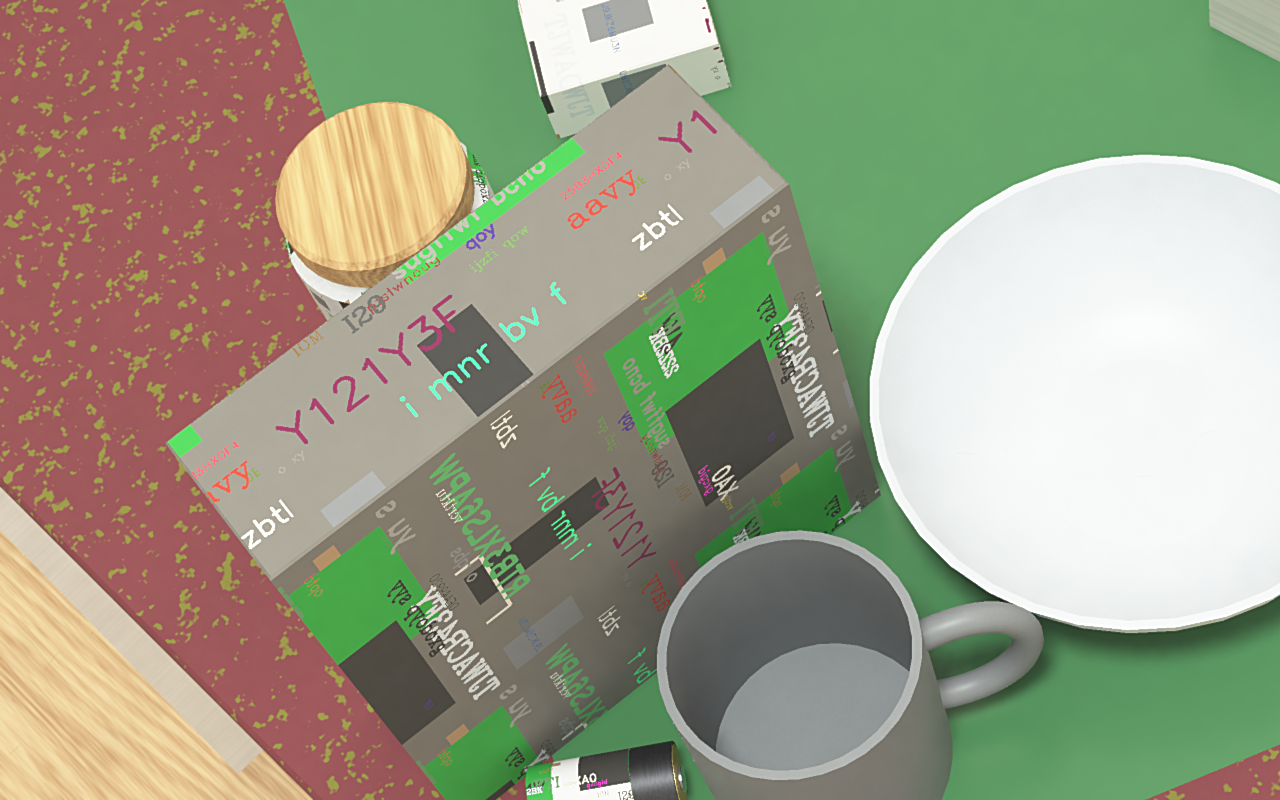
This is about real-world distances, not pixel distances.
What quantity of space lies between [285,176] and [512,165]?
15.3 cm

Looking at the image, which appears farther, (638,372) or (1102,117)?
(1102,117)

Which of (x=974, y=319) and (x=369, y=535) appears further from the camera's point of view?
(x=974, y=319)

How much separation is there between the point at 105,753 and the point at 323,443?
1326mm

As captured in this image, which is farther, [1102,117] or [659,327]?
[1102,117]

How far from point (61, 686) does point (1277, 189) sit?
1.355 meters

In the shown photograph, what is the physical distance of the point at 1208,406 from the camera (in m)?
0.929

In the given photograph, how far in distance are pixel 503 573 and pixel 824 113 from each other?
0.936 feet

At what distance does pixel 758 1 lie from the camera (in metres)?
1.054

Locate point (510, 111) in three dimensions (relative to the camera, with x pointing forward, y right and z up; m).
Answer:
(1.054, -0.051, 0.113)

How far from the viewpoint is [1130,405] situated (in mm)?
935

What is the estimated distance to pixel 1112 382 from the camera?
941mm

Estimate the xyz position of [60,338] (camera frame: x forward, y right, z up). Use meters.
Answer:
(1.048, -0.226, 0.024)

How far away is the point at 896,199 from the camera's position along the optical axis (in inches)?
39.32

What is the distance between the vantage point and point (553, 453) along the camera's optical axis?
787 millimetres

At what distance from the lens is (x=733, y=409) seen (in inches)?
32.89

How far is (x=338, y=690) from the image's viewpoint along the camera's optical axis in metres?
0.952
